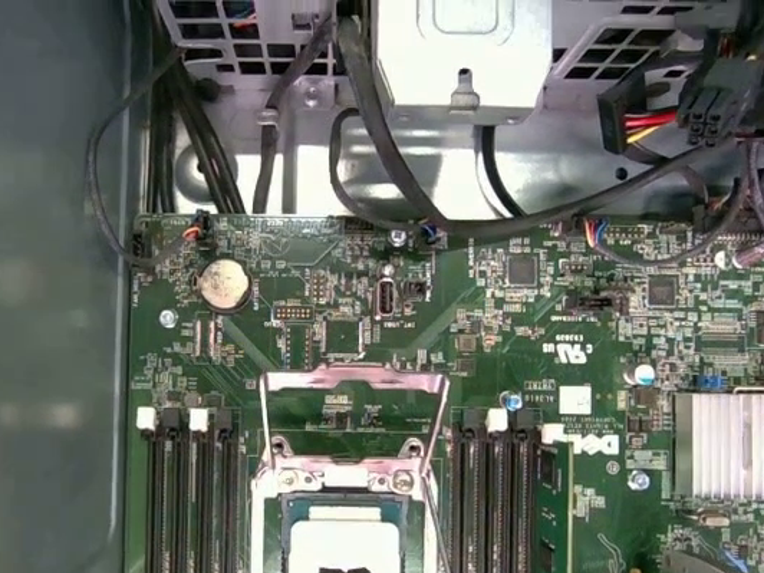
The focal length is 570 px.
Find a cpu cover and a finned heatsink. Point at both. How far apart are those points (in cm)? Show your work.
Cpu cover: at (351, 379), depth: about 22.8 cm
Finned heatsink: at (723, 445), depth: about 22.1 cm
Difference in the image plane: about 14.8 cm
Depth difference = 22.8 - 22.1 = 0.7 cm
Straight-line distance = sqrt(difference in the image plane^2 + depth difference^2) = sqrt(14.8^2 + 0.7^2) = 14.8 cm
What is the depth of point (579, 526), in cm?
23.2
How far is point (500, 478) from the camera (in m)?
0.229
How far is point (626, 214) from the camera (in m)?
0.246
